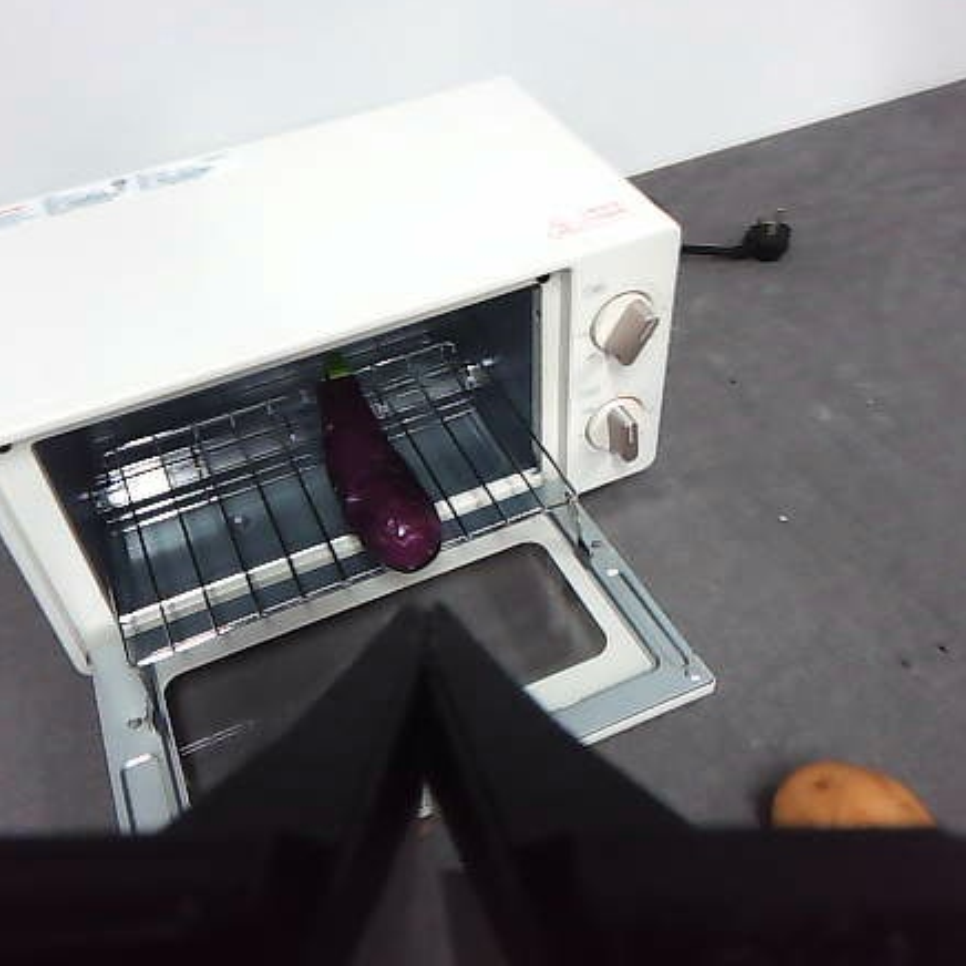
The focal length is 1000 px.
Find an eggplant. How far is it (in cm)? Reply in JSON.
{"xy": [377, 484], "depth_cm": 51.7}
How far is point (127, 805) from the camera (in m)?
0.479
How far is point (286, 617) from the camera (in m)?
0.560
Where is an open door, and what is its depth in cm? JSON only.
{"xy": [601, 683], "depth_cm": 50.5}
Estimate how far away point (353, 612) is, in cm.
60.4
